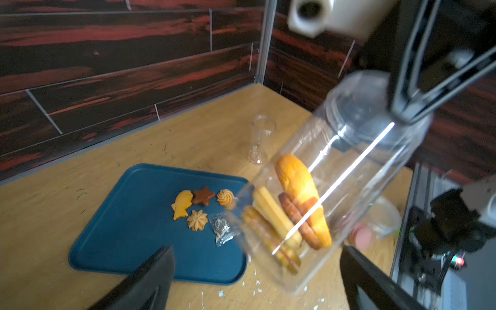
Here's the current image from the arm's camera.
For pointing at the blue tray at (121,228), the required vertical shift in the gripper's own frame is down.
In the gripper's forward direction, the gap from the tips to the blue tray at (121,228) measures 7.2 inches.
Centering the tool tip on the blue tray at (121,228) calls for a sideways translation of 10.3 inches left.
